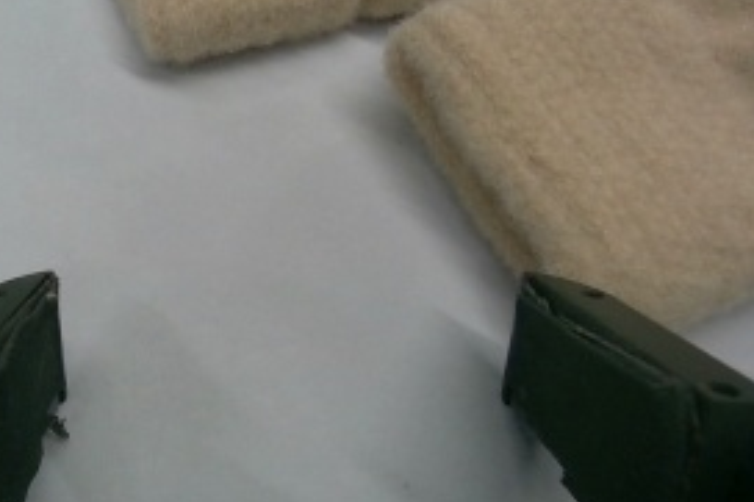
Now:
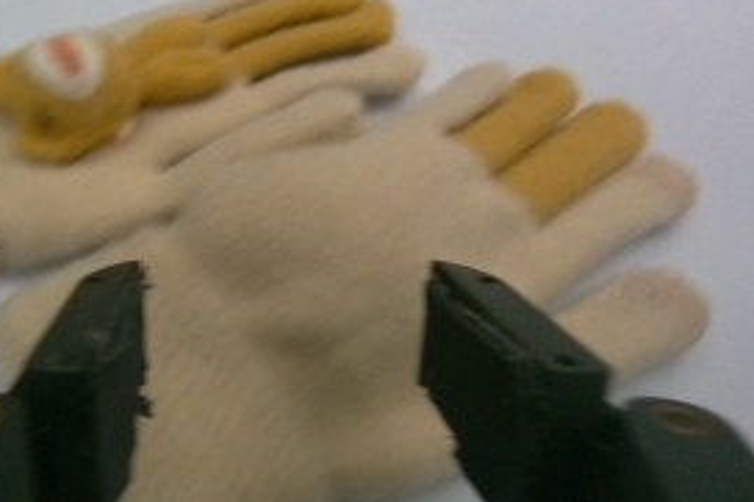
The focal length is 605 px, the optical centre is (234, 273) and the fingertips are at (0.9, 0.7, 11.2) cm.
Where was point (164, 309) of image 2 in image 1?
[625, 20]
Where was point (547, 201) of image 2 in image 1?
out of view
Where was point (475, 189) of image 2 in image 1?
out of view
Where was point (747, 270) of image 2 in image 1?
out of view
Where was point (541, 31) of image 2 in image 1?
out of view
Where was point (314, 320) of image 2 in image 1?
out of view
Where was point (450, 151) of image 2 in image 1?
out of view
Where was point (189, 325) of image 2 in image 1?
[653, 40]
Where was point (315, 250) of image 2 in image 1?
out of view
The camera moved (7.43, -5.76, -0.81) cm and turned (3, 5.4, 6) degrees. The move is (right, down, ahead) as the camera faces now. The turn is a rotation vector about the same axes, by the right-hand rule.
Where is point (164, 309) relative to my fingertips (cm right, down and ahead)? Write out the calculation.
Match in image 1: (625, 20)
Lens distortion: small
With the camera's turn undone = (625, 20) rotated by (-3, -5.4, -6) degrees = (517, 35)
Disparity in x = 517 − 164 = 353 px
Pixels from centre = 517 − 234 = 283 px
Depth = (focal length × move right − pixels from centre × move ahead) ÷ disparity = (605 × 7.43 − 283 × (-0.81)) ÷ 353 = (4495.15 − (-229.23)) ÷ 353 = 4724.38 ÷ 353 = 13.4 cm
Right of the camera = (x − centre x) × depth ÷ focal length = (164 − 234) × 13.4 ÷ 605 = -1.6 cm
Down from the camera = (y − centre y) × depth ÷ focal length = (309 − 273) × 13.4 ÷ 605 = 0.8 cm
Offset = (right, down, depth) − fingertips = (-1.6, 0.8, 13.4) − (0.9, 0.7, 11.2) = (-2.5, 0.1, 2.2) cm
Would closing now pinch that exact spot? no
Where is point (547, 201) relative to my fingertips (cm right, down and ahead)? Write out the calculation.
Match in image 1: out of view, so can't triangulate
Estimated depth ≈ 16.6 cm
Right of the camera = (x − centre x) × depth ÷ focal length = (547 − 234) × 16.6 ÷ 605 = 8.6 cm
Down from the camera = (y − centre y) × depth ÷ focal length = (201 − 273) × 16.6 ÷ 605 = -2.0 cm
Offset = (right, down, depth) − fingertips = (8.6, -2.0, 16.6) − (0.9, 0.7, 11.2) = (7.7, -2.7, 5.4) cm
Would closing now pinch that exact spot? no
